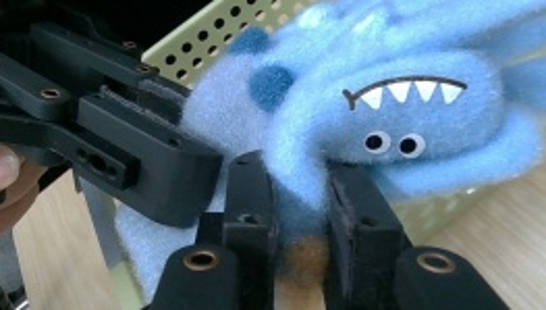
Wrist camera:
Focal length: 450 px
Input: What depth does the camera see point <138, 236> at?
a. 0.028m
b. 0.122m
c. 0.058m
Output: b
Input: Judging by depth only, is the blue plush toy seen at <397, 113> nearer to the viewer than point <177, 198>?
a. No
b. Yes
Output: b
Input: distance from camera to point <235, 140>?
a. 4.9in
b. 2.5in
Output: a
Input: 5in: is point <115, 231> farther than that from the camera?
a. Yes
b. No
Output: a
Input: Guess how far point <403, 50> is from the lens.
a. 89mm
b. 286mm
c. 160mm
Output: a
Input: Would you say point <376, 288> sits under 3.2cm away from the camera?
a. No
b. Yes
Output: a
